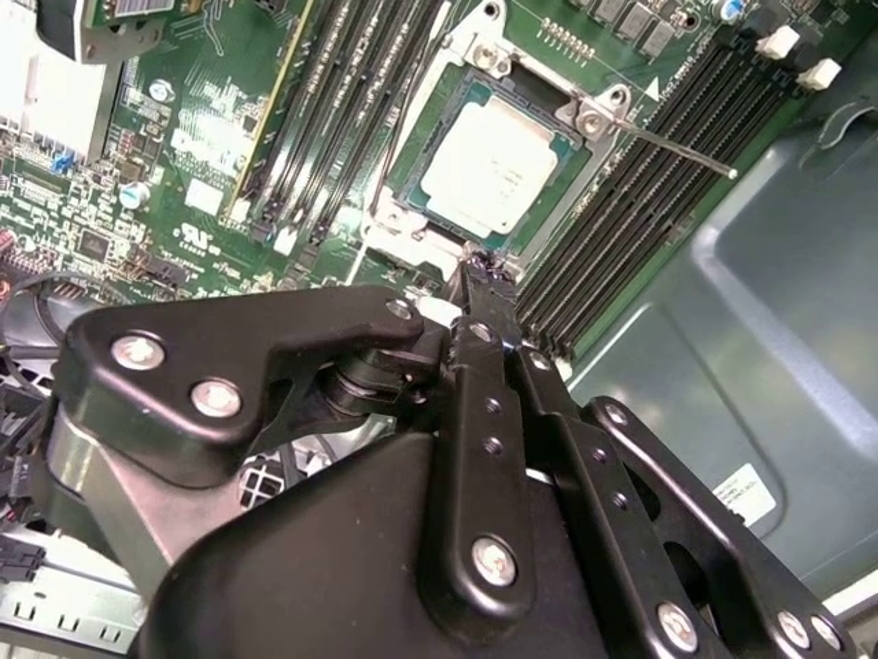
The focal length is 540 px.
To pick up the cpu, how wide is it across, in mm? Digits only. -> 43
